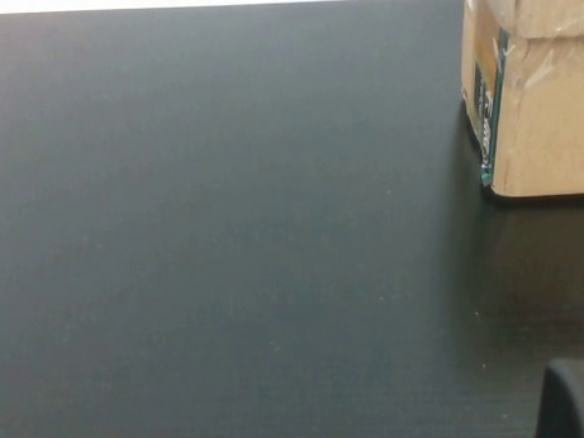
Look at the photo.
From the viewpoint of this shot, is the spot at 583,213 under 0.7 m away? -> yes
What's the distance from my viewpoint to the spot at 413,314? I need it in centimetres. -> 29.3 cm
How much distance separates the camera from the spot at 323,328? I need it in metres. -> 0.290 m
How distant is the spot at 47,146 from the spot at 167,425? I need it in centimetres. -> 20.3 cm
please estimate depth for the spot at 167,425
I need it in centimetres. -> 25.9 cm
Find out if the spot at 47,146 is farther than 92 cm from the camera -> no
